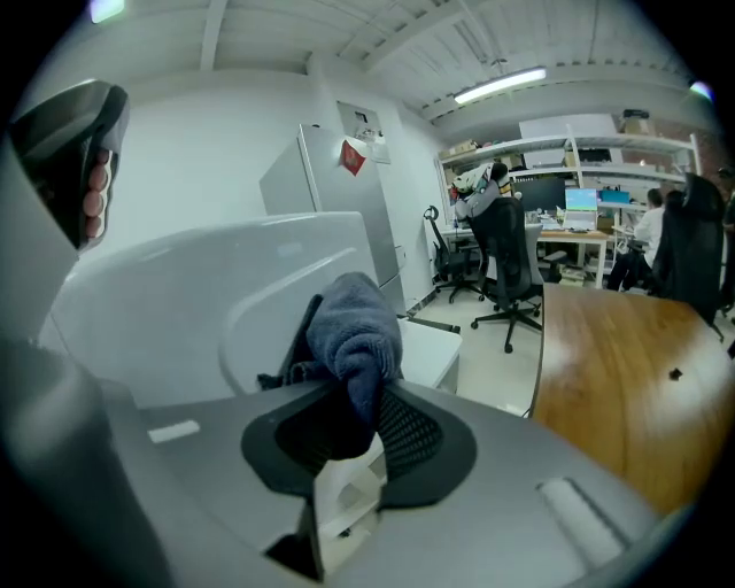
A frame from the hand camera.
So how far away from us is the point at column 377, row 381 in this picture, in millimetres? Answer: approximately 88 millimetres
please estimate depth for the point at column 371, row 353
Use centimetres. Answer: approximately 8.9 centimetres
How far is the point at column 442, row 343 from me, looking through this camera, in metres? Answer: approximately 0.313 metres
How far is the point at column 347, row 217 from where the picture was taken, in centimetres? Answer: approximately 21.1 centimetres
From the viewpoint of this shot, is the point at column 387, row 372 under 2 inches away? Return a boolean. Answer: false
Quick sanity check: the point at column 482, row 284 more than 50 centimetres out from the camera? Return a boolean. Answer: true
